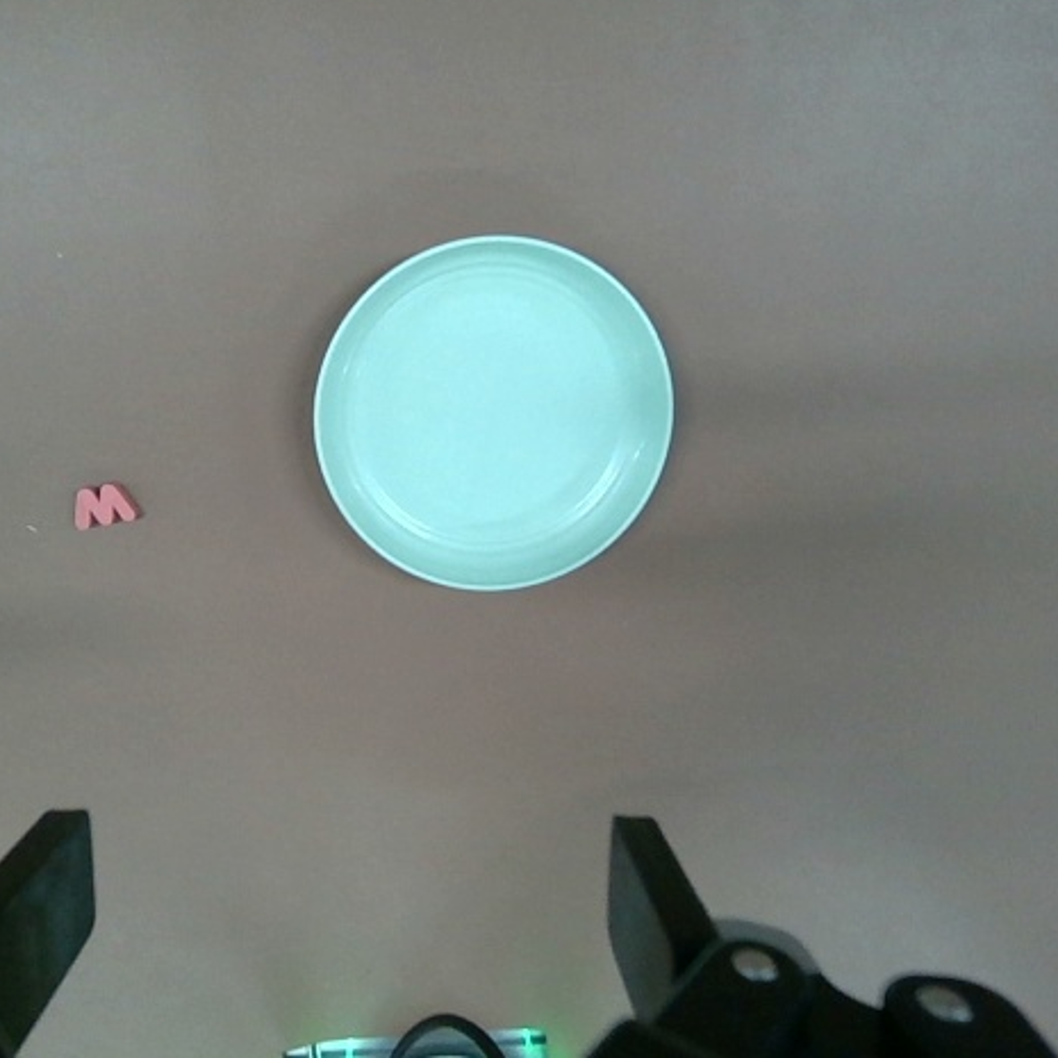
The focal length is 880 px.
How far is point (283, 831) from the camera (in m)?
0.59
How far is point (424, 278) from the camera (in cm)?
47.1
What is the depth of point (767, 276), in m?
0.49
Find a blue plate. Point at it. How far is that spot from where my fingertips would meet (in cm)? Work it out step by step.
Where the fingertips would meet: at (359, 836), depth ≈ 16.4 cm
Blue plate: at (494, 397), depth ≈ 50.1 cm
Ahead = object depth − fingertip depth = 50.1 − 16.4 = 33.7 cm
Right of the fingertips ≈ 5.5 cm
Down from the fingertips ≈ -12.7 cm
Total distance = √(ahead² + right² + down²) = √(33.7² + 5.5² + (-12.7)²) = 36.4 cm
